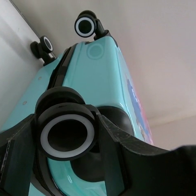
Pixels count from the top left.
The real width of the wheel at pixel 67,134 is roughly 4.9cm.
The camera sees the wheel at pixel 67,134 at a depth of 13.2cm.
